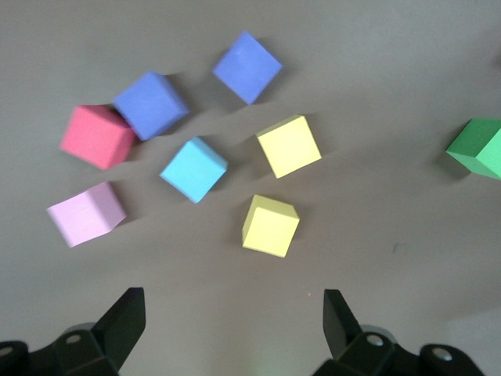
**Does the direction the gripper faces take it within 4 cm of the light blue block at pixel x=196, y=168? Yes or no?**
No.

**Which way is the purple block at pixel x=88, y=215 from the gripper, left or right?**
Left.

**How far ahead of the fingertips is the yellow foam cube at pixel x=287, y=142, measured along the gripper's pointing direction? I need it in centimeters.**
23.1 cm.

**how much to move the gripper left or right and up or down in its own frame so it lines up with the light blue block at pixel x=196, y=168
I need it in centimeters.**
Left 6.3 cm, up 7.1 cm.

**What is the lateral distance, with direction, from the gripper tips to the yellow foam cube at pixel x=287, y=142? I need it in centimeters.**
Right 5.4 cm.

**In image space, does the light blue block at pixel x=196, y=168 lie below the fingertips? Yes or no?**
No.

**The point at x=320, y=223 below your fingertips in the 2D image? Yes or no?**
No.

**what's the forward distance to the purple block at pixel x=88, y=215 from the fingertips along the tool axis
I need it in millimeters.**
238 mm.

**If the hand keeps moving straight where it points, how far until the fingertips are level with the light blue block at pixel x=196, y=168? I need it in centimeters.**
23.1 cm.

